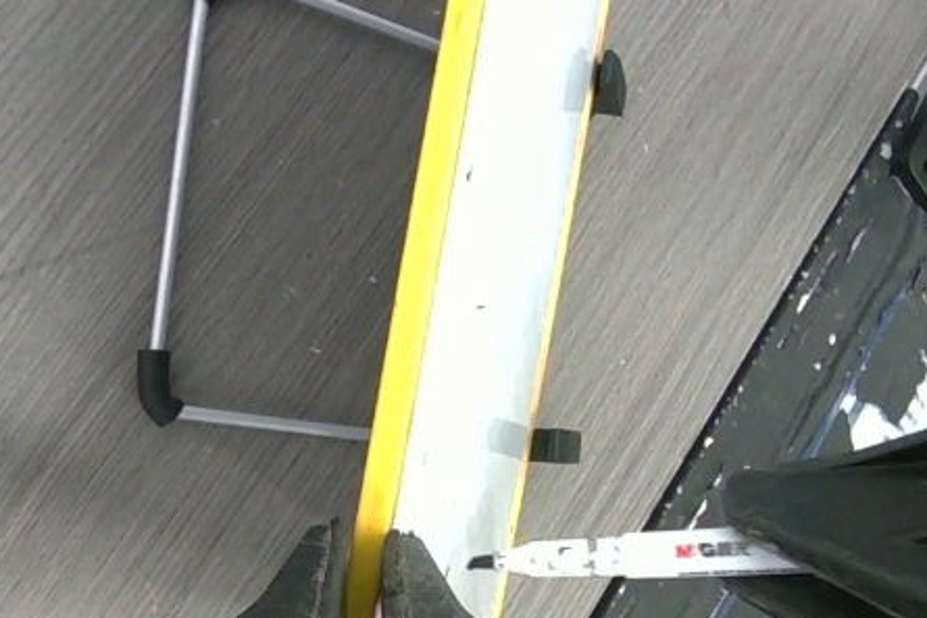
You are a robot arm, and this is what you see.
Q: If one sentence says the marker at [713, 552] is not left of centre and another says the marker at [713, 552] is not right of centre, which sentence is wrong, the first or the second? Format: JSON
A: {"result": "the second"}
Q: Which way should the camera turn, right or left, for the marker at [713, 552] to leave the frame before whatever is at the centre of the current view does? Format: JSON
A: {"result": "left"}
